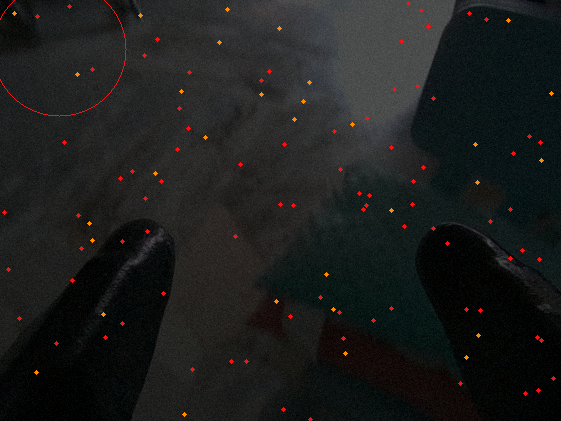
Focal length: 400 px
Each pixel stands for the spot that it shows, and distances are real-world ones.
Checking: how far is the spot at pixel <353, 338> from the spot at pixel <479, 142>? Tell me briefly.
roughly 29cm

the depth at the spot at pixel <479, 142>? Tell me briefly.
I'd say 50cm.

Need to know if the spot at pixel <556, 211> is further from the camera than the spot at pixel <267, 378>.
No.

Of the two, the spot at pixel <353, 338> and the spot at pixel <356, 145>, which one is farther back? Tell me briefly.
the spot at pixel <356, 145>

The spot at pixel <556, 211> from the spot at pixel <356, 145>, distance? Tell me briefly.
Approximately 82cm.

